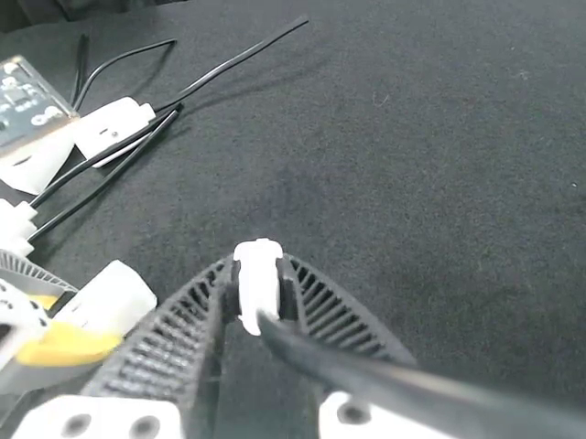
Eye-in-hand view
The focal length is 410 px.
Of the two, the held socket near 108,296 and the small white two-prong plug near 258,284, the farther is the held socket.
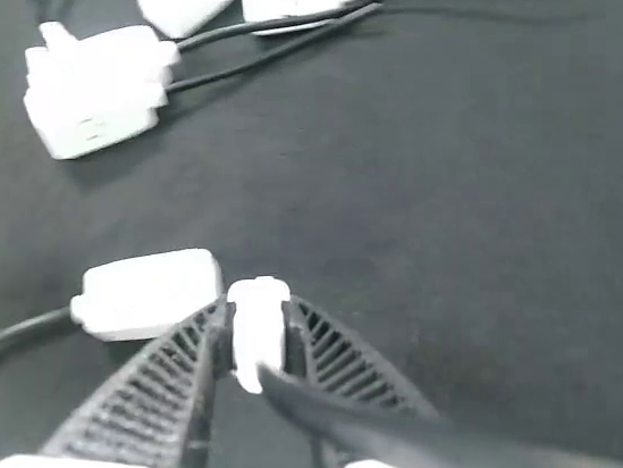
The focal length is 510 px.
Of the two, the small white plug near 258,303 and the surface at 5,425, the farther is the surface at 5,425.
